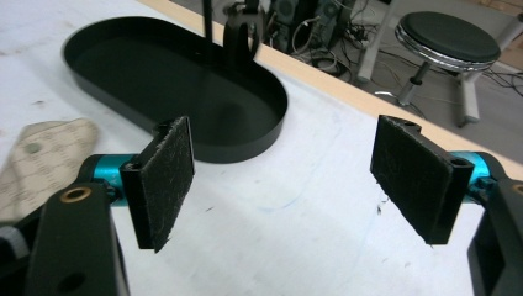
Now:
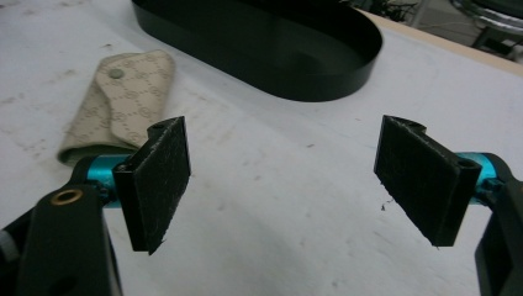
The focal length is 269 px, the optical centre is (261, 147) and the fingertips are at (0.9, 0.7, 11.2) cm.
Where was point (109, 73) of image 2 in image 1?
[26, 147]
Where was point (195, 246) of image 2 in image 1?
out of view
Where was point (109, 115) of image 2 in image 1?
[18, 192]
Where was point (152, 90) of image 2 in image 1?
[67, 163]
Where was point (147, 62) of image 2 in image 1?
[66, 133]
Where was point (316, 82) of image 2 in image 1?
[234, 143]
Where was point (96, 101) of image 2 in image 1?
[9, 177]
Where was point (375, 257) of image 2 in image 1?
out of view
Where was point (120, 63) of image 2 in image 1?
[38, 136]
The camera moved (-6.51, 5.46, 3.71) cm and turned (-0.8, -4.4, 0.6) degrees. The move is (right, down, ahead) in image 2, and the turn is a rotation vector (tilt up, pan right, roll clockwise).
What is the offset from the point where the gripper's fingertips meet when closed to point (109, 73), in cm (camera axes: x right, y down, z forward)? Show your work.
Same point in image 1: (26, 147)
Lens distortion: small
With the camera's turn undone = (26, 147) rotated by (0.8, 4.4, -0.6) degrees = (60, 146)
Disparity in y = 146 - 73 = 73 px
Pixels from centre = 146 - 147 = -1 px
Depth = (focal length * move down - pixels from centre * move ahead) / disparity = (269 * 5.46 - (-1) * 3.71) / 73 = (1468.74 - (-3.71)) / 73 = 1472.45 / 73 = 20.2 cm
Right of the camera ≈ -11.6 cm
Down from the camera ≈ -5.6 cm
From the fingertips = (right, down, depth) - fingertips = (-11.6, -5.6, 20.2) - (0.9, 0.7, 11.2) = (-12.5, -6.3, 9.0) cm
Between the fingers? no
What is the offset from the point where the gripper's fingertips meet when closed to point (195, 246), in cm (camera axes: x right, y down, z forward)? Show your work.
Same point in image 1: out of view, so can't triangulate
Depth by eye ≈ 15.7 cm
Right of the camera = (x - centre x) * depth / focal length = (195 - 261) * 15.7 / 269 = -3.9 cm
Down from the camera = (y - centre y) * depth / focal length = (246 - 147) * 15.7 / 269 = 5.8 cm
From the fingertips = (right, down, depth) - fingertips = (-3.9, 5.8, 15.7) - (0.9, 0.7, 11.2) = (-4.8, 5.1, 4.5) cm
Between the fingers? no
